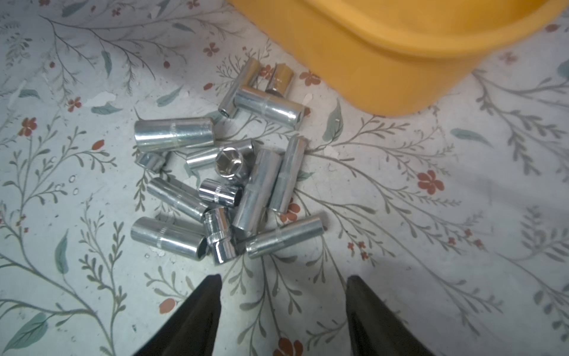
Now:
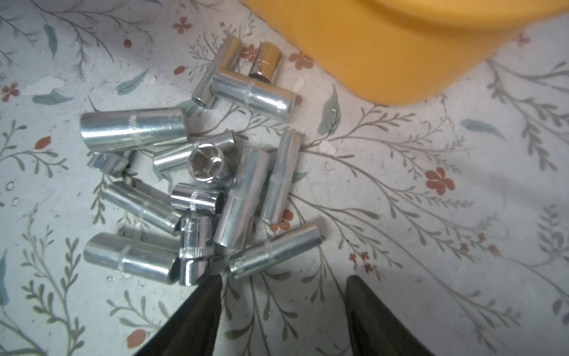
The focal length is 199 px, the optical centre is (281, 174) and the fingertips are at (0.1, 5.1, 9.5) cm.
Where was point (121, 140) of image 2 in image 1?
[164, 142]
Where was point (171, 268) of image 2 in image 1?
[198, 247]
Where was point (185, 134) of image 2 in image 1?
[213, 139]
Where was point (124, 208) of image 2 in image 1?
[161, 198]
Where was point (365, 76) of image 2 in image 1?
[363, 91]
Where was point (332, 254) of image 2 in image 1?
[333, 243]
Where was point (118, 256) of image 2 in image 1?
[157, 235]
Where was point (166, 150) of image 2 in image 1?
[196, 152]
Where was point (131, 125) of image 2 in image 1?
[171, 131]
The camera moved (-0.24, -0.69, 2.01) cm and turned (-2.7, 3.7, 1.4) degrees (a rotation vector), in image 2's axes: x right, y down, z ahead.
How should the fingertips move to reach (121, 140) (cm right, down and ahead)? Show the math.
In image 1: (164, 142)
Lens distortion: small
Without the rotation = (164, 142) rotated by (2.7, -3.7, -1.4) degrees = (144, 134)
Parallax in x = 144 - 121 = 23 px
Pixels from centre = 144 - 281 = -137 px
Depth = (focal length × move right - pixels from centre × move ahead) / parallax = (199 × (-0.24) - (-137) × 2.01) / 23 = (-47.76 - (-275.37)) / 23 = 227.61 / 23 = 9.9 cm
Right of the camera = (x - centre x) × depth / focal length = (121 - 281) × 9.9 / 199 = -8.0 cm
Down from the camera = (y - centre y) × depth / focal length = (140 - 174) × 9.9 / 199 = -1.7 cm
From the fingertips = (right, down, depth) - fingertips = (-8.0, -1.7, 9.9) - (0.1, 5.1, 9.5) = (-8.1, -6.8, 0.4) cm
Would closing now pinch that exact spot? no
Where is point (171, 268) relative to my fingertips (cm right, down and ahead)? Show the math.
In image 1: (198, 247)
Lens distortion: small
Without the rotation = (198, 247) rotated by (2.7, -3.7, -1.4) degrees = (186, 241)
Parallax in y = 241 - 268 = -27 px
Pixels from centre = 241 - 174 = 67 px
Depth = (focal length × move down - pixels from centre × move ahead) / parallax = (199 × (-0.69) - 67 × 2.01) / (-27) = (-137.31 - 134.67) / (-27) = -271.98 / (-27) = 10.1 cm
Right of the camera ≈ -5.6 cm
Down from the camera ≈ 4.5 cm
From the fingertips = (right, down, depth) - fingertips = (-5.6, 4.5, 10.1) - (0.1, 5.1, 9.5) = (-5.7, -0.6, 0.6) cm
Would closing now pinch that exact spot? no
